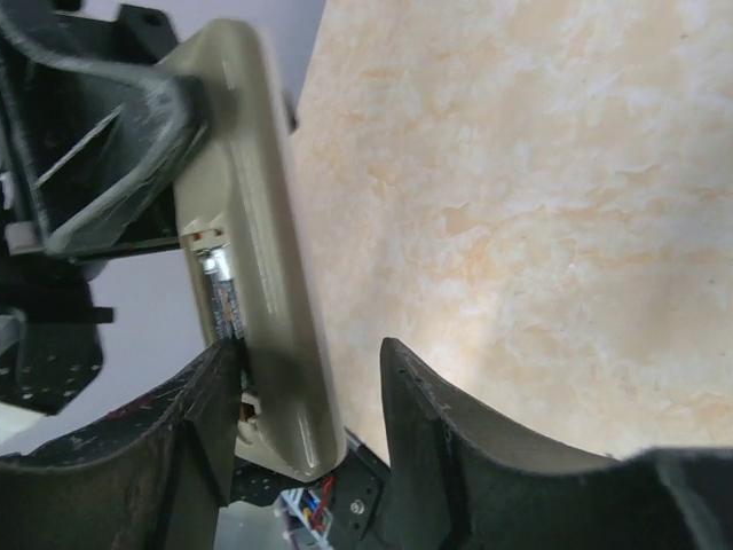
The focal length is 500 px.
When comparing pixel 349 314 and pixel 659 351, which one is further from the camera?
pixel 349 314

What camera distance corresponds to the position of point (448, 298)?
45.5 centimetres

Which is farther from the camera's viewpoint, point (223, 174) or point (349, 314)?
point (349, 314)

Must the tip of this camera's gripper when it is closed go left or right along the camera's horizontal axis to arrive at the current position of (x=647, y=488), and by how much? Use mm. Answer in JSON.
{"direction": "right", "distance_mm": 36}

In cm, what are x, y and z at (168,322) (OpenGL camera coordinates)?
(-29.7, -7.1, -71.9)

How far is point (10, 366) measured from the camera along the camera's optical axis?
0.827ft

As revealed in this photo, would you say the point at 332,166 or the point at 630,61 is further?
the point at 332,166

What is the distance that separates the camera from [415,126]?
0.51 meters

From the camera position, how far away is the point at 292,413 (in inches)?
5.27

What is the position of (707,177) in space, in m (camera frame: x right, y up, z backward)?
(0.209, 0.060, -0.323)

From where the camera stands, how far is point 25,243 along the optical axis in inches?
6.31

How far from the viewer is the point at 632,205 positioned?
1.155 feet

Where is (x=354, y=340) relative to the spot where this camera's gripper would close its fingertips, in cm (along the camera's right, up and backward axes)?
(0.3, -5.0, -39.0)

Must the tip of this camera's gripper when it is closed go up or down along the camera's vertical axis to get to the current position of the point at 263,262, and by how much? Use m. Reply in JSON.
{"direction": "up", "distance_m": 0.025}

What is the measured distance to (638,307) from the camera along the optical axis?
0.34m

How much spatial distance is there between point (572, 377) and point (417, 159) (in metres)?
0.25

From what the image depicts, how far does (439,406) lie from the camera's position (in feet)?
0.30

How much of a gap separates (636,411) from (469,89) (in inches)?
11.85

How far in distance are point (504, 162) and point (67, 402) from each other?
0.37 metres

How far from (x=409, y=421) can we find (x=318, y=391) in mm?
40

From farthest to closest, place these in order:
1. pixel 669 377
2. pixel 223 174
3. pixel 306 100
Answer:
pixel 306 100 → pixel 669 377 → pixel 223 174

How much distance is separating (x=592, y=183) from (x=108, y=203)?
33.7 cm

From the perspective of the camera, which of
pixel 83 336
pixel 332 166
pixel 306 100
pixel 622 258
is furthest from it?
pixel 306 100

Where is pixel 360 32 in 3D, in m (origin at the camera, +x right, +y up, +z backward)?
(-0.009, 0.290, -0.595)

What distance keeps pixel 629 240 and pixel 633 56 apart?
131 millimetres

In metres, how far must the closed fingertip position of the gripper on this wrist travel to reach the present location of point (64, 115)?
0.12

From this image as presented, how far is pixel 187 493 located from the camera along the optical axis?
8.2cm
